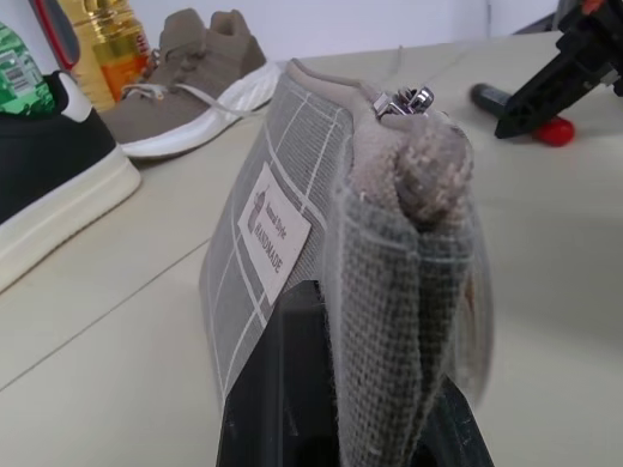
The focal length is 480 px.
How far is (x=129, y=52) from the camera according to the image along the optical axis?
508 millimetres

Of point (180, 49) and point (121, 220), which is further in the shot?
point (180, 49)

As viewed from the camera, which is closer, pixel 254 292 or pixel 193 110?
pixel 254 292

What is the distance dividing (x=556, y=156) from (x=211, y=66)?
0.341 metres

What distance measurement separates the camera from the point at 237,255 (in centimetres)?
16.1

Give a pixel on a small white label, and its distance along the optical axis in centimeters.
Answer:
[277,222], 13.8 centimeters

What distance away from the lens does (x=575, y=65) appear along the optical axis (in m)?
0.283

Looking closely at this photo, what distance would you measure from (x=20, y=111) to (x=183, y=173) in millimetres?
133

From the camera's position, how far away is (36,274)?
1.020ft

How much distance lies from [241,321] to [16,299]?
0.717 feet

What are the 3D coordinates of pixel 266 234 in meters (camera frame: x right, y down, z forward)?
(-0.014, 0.000, 0.143)

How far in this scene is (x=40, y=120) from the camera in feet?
1.097

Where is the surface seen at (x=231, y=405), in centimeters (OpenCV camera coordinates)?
(-1.1, 2.4, 6.5)

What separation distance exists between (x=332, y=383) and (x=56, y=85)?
38.5 cm

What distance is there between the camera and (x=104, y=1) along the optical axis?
0.491 m

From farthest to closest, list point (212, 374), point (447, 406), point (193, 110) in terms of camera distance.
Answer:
1. point (193, 110)
2. point (212, 374)
3. point (447, 406)

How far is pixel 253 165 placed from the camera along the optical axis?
0.173 m

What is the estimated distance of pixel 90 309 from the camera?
0.258 metres
